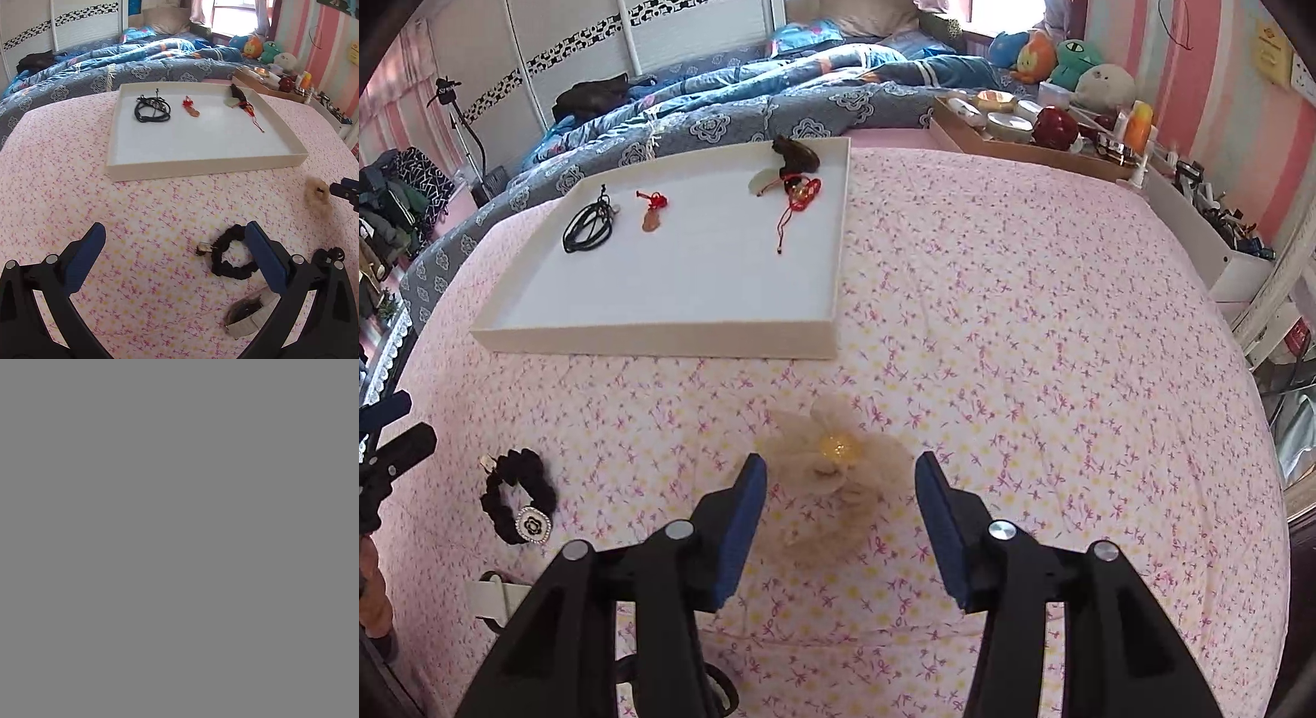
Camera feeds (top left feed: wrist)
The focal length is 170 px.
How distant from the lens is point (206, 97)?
365 mm

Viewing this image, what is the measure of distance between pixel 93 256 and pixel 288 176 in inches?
11.51

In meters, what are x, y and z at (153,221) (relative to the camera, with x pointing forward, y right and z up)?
(0.187, -0.029, -0.047)

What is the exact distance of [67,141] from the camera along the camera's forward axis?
0.25 m

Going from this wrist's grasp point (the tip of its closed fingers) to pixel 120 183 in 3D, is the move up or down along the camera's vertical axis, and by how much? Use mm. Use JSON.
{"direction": "up", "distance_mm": 26}

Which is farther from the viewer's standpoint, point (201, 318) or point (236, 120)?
point (236, 120)

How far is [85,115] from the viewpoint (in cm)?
29.6

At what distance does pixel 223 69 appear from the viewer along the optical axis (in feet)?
2.17

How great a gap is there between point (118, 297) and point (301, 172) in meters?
0.34

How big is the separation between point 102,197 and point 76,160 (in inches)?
3.31

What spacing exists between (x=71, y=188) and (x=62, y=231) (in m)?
0.06

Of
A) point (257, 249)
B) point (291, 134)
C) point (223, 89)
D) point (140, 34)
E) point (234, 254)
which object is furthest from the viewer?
point (140, 34)

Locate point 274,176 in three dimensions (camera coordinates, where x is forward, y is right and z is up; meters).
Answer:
(0.245, 0.154, 0.004)

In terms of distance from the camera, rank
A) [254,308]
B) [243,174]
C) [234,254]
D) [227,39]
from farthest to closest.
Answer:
1. [227,39]
2. [243,174]
3. [234,254]
4. [254,308]

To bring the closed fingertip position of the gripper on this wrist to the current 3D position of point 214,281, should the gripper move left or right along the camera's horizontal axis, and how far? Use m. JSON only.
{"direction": "right", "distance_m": 0.042}

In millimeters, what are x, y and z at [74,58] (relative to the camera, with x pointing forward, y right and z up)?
(949, -865, 1012)

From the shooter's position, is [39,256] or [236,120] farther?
[236,120]

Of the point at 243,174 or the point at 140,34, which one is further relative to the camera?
the point at 140,34

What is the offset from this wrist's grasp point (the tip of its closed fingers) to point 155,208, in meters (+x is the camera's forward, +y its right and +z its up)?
(0.065, -0.024, -0.001)

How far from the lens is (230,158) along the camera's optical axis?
20.9 cm

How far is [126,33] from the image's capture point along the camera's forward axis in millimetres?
1439

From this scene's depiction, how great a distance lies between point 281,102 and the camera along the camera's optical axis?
0.43m

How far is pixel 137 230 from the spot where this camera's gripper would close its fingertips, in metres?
0.07

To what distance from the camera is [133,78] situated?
58.0 cm

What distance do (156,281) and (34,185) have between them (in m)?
0.22

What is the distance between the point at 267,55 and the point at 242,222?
1284 millimetres

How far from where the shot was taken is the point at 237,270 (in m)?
0.15
